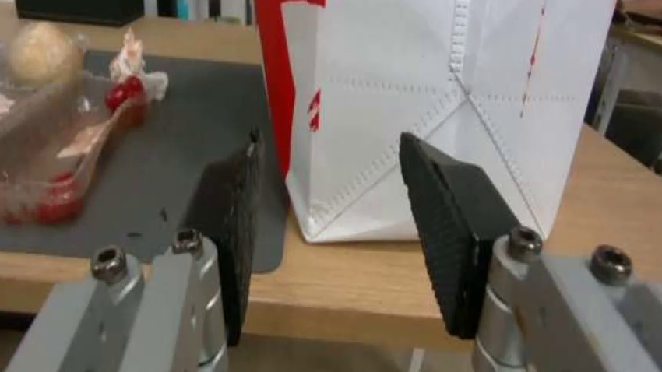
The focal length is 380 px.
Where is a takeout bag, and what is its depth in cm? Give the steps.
Position in the image: (431, 40)
Endpoints: (264, 63), (598, 63)
Apparent size = 598 - 264 = 334 px
True size: about 24.4 cm
Distance = focal length * true size / apparent size = 380 * 24.4 / 334 = 27.8 cm
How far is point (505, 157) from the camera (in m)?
0.28
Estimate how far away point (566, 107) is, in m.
0.27
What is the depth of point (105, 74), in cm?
52.8
